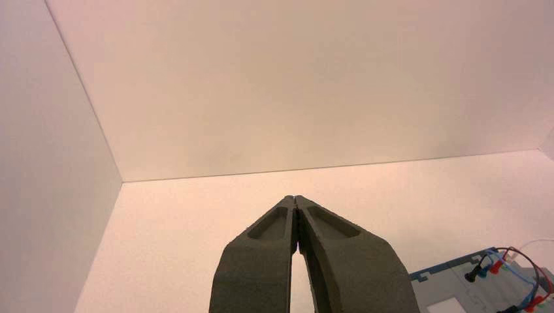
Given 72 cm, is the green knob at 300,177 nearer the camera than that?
Not in this picture
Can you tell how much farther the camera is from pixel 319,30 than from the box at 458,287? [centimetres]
Approx. 8.5 cm
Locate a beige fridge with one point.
Not in this picture
